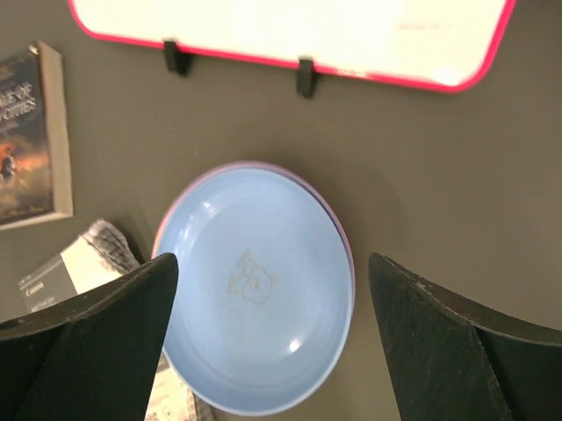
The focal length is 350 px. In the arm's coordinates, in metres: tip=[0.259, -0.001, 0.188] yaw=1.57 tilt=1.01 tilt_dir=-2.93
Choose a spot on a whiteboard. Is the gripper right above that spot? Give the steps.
Whiteboard: at (424, 44)
Spot straight below the gripper: (332, 255)
Gap right in the picture ≈ 0.078 m
Gap up in the picture ≈ 0.161 m
Picture right, in the arm's axes = (cos(yaw), sin(yaw)) = (cos(1.57), sin(1.57)) = (0.001, 1.000)
Picture up, in the arm's axes = (-sin(yaw), cos(yaw)) = (-1.000, 0.001)
Move = gap right × picture right + gap up × picture up = 0.078 × (0.001, 1.000) + 0.161 × (-1.000, 0.001) = (-0.161, 0.078) m
Goal = tip + move = (0.259, -0.001) + (-0.161, 0.078) = (0.098, 0.077) m
Length of the move = √((-0.161)² + 0.078²) = 0.179 m
Lined up (within 0.02 m)? 0.179 ≥ 0.02, so no
